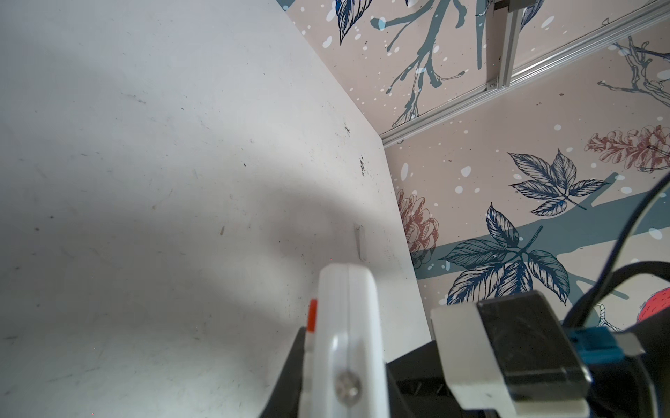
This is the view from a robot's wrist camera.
distance from camera to the orange button located at (312, 320) = 72 mm
sensor-to-pixel (337, 213) distance = 394 mm
pixel (384, 63) depth from viewpoint = 650 mm
